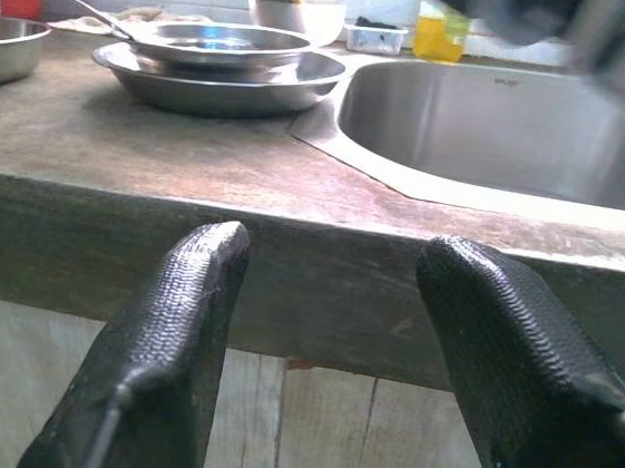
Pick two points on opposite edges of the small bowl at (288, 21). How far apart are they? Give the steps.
Actual span ≈ 12.3 cm
Edge pixels: (251, 18), (342, 26)
Span in pixels = √((342 - 251)² + (26 - 18)²) = 91 px
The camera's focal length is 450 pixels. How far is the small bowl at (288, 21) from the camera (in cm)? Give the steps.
Distance = focal length · actual span / span in pixels = 450 · 12.3 / 91 = 60.8 cm
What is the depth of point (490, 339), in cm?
7.2
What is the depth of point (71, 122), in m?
0.27
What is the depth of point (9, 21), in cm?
39.2
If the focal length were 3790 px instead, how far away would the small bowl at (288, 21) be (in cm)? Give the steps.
Distance = focal length · actual span / span in pixels = 3790 · 12.3 / 91 = 512.3 cm
